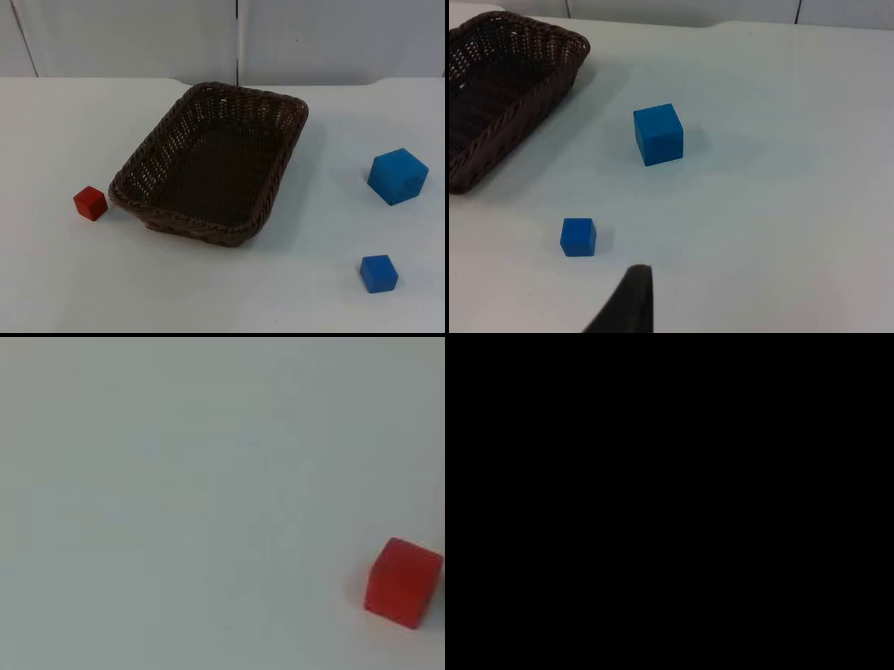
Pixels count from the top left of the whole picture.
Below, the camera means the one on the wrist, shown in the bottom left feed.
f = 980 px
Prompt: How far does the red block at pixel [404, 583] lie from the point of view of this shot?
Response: about 47.8 cm

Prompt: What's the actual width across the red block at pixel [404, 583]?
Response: about 3.2 cm

